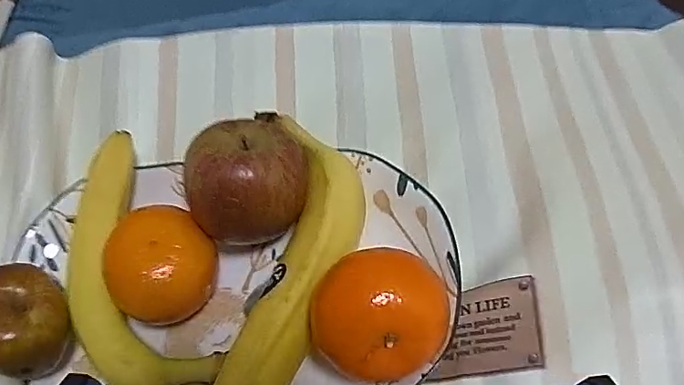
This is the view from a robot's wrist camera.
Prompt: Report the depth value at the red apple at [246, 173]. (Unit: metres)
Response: 0.259 metres

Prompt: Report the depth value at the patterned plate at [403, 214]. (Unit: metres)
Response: 0.291 metres

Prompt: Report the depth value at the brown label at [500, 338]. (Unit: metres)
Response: 0.254 metres

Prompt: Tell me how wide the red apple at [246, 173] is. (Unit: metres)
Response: 0.060 metres

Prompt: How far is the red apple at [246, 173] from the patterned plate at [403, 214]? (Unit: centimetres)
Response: 8.5 centimetres

